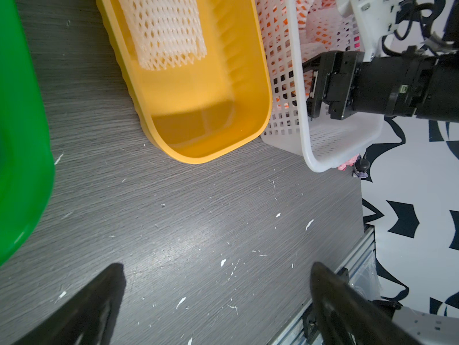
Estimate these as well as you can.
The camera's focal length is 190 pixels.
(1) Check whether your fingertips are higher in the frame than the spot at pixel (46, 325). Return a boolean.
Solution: true
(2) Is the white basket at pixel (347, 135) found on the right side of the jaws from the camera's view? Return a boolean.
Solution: true
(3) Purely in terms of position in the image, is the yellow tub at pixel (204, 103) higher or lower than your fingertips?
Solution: higher
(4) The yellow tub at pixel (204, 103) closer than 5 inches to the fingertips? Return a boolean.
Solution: false
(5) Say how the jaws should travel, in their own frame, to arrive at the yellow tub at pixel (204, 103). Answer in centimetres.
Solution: 1.0 centimetres left, 4.1 centimetres up and 20.3 centimetres forward
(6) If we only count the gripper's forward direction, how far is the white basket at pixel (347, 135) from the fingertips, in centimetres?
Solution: 25.7 centimetres
